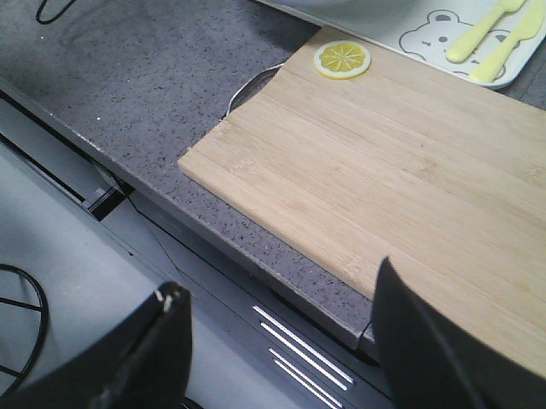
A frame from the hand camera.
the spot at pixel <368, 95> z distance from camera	41.0 cm.
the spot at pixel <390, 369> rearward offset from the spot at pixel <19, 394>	3.3 cm.
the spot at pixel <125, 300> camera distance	121.9 cm.
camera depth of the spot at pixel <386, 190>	34.8 cm.
